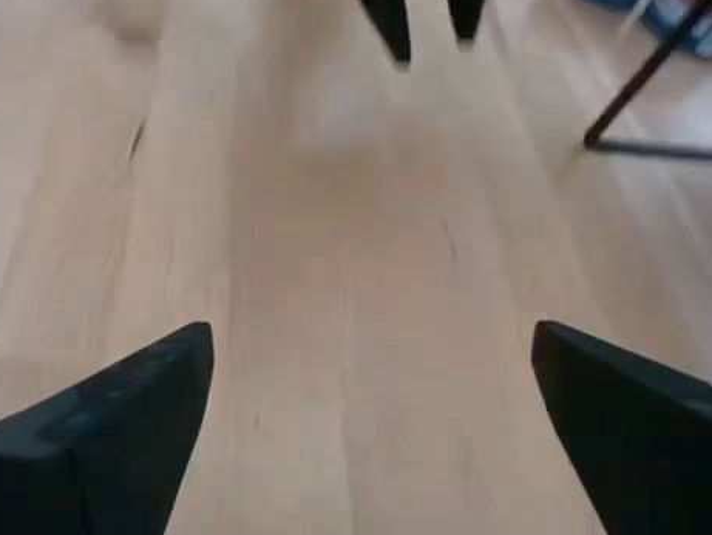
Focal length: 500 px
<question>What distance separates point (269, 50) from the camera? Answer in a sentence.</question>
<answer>The range from the camera to point (269, 50) is 32.9 centimeters.</answer>
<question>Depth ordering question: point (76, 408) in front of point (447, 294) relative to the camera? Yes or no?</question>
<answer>Yes.</answer>
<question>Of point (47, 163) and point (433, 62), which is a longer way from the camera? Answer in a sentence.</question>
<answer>Seen from the camera, of point (47, 163) and point (433, 62) the further one is point (433, 62).</answer>
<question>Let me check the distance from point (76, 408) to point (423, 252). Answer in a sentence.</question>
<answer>The distance of point (76, 408) from point (423, 252) is about 21.3 centimeters.</answer>
